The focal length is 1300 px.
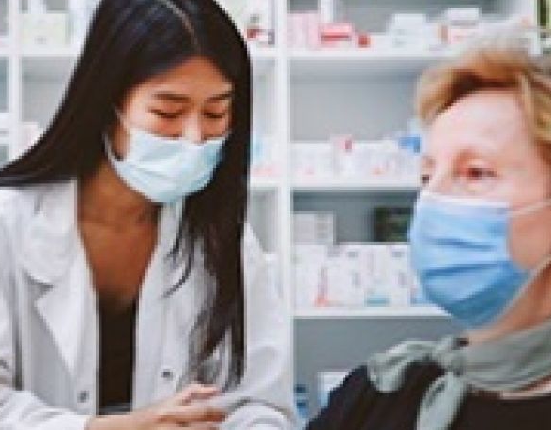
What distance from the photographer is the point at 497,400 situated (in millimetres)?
1323

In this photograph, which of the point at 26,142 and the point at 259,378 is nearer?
the point at 259,378

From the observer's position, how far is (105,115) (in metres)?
1.85

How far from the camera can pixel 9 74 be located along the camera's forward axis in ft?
12.7

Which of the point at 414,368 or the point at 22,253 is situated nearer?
the point at 414,368

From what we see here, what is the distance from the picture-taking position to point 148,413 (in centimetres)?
163

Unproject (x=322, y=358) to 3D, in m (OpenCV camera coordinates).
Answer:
(0.15, 0.47, 4.28)

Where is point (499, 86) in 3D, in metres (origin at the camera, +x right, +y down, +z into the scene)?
(0.23, -0.13, 1.34)

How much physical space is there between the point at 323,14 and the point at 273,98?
306 mm

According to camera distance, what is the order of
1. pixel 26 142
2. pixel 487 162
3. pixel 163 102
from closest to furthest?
1. pixel 487 162
2. pixel 163 102
3. pixel 26 142

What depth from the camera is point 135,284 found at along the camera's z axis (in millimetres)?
1979

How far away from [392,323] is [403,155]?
634mm

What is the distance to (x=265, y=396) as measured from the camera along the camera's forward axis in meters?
1.93

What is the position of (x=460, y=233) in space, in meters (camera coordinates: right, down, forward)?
(0.19, 0.02, 1.34)

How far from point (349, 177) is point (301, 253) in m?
0.28

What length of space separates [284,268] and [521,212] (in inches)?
102

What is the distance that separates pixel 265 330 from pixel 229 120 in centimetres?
33

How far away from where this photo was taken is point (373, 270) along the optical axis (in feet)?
12.9

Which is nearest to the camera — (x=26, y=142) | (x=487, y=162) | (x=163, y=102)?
(x=487, y=162)

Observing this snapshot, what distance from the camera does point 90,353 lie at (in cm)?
186

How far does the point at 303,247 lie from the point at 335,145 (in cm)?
34

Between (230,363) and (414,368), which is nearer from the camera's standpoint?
(414,368)

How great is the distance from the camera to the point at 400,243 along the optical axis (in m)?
4.04
